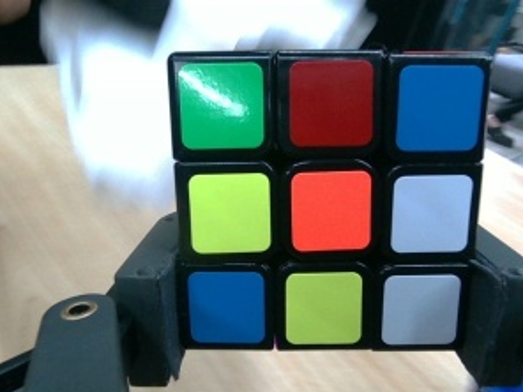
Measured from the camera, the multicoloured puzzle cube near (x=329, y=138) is 2.7 inches away.
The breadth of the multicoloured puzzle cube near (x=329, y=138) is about 2.2 inches.
